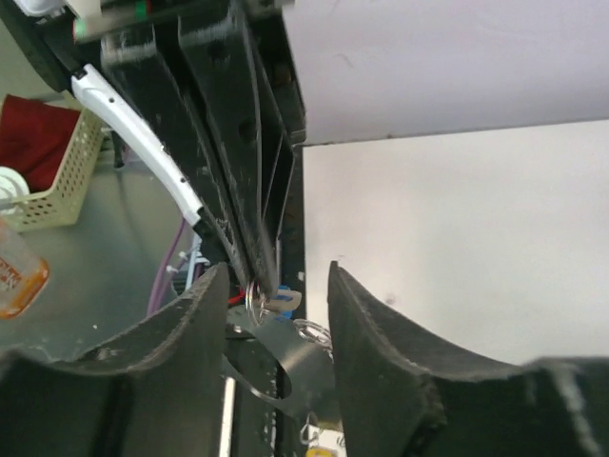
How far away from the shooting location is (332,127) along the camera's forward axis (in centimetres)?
75.6

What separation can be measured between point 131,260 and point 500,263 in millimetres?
510

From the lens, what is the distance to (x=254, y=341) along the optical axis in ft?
1.649

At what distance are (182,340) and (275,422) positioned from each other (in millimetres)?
409

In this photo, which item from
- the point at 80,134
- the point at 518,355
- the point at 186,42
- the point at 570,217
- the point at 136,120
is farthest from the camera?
the point at 80,134

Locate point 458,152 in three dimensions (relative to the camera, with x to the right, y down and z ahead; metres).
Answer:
(0.246, -0.122, 0.674)

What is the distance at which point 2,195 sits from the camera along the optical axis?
630mm

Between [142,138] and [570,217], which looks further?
[570,217]

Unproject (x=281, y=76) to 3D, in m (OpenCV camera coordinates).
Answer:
(-0.011, -0.067, 0.182)

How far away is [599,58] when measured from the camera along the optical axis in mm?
665

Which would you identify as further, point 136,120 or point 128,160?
point 128,160

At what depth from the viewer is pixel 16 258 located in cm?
51.7

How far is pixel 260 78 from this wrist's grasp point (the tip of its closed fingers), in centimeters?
7.9

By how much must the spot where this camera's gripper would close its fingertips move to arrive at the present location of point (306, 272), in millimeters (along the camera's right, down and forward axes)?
(12, 43, 411)

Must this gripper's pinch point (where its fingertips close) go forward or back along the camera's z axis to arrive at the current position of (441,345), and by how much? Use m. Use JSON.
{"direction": "back", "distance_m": 0.066}

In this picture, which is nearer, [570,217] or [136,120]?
[136,120]

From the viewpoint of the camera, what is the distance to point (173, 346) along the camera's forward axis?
0.077 meters

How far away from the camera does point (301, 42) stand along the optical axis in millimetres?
631

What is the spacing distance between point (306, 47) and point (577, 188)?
44.8 cm

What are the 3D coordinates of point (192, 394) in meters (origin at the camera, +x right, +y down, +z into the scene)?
(-0.024, 0.036, 0.087)

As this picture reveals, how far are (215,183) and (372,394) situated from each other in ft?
0.373

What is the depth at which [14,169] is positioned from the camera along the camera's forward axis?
663mm

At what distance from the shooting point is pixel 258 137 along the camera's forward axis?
0.161 meters

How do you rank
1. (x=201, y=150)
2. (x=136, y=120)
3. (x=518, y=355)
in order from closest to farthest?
(x=201, y=150)
(x=136, y=120)
(x=518, y=355)

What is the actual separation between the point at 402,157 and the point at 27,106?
681mm

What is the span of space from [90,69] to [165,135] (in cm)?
32.3

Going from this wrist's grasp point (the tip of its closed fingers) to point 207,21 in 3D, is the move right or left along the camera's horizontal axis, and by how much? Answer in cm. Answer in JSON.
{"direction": "left", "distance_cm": 2.1}
